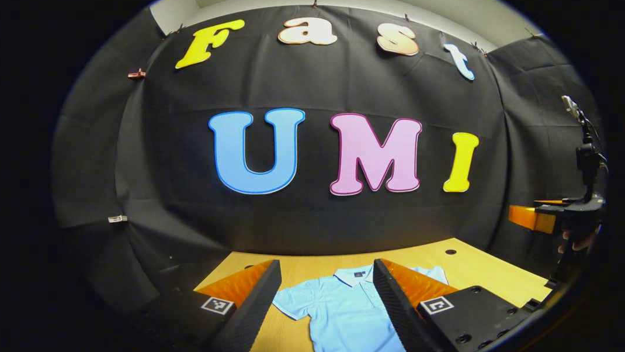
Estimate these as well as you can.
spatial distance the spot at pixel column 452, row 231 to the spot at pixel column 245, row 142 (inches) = 39.4
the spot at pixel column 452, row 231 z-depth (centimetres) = 68.2
